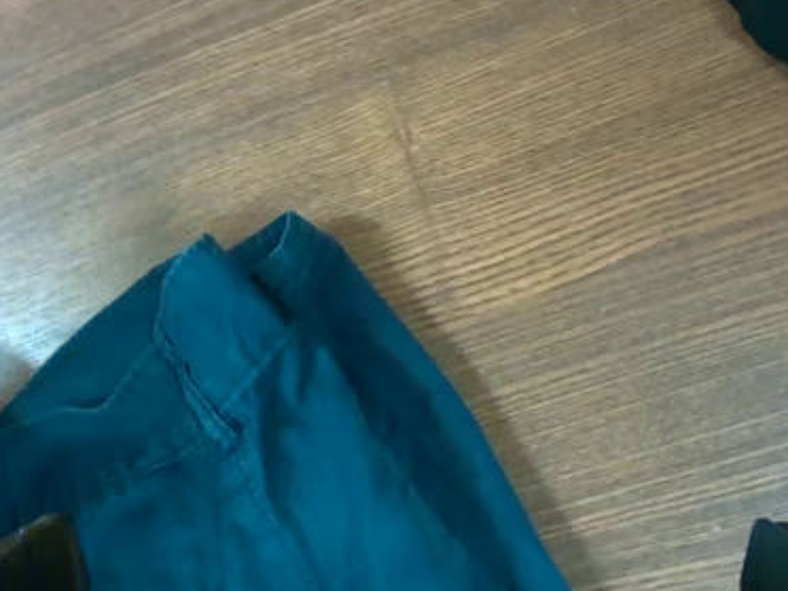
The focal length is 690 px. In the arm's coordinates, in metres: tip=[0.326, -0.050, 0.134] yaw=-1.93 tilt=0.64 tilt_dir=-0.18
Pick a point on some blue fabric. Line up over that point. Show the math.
Blue fabric: pixel (246, 437)
Going straight down, the gripper lands at: (484, 484)
Offset right in the picture ~ -0.084 m
Offset up in the picture ~ 0.014 m
Picture right, in the arm's axes = (cos(yaw), sin(yaw)) = (cos(-1.93), sin(-1.93)) = (-0.352, -0.936)
Picture up, in the arm's axes = (-sin(yaw), cos(yaw)) = (0.936, -0.352)
Move = offset right * picture right + offset up * picture up = -0.084 * (-0.352, -0.936) + 0.014 * (0.936, -0.352) = (0.043, 0.074) m
Target = tip + move = (0.326, -0.050) + (0.043, 0.074) = (0.369, 0.024) m
Distance to move = sqrt(0.043**2 + 0.074**2) = 0.086 m
Already lined up (within 0.02 m)? 0.086 >= 0.02, so no
